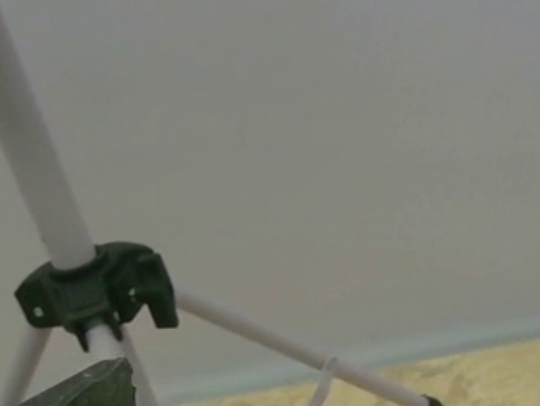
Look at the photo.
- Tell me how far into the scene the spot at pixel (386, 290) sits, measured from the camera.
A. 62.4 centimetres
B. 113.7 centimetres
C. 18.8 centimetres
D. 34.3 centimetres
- A
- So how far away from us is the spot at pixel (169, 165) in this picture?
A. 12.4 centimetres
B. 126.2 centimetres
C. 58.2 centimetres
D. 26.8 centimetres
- C
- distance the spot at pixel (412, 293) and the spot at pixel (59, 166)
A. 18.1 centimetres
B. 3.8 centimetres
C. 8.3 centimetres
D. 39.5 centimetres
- D
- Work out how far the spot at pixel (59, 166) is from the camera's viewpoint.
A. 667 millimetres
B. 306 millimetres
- B
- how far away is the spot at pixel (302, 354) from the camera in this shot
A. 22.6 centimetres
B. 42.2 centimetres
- B
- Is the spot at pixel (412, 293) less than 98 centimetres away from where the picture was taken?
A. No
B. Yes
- B
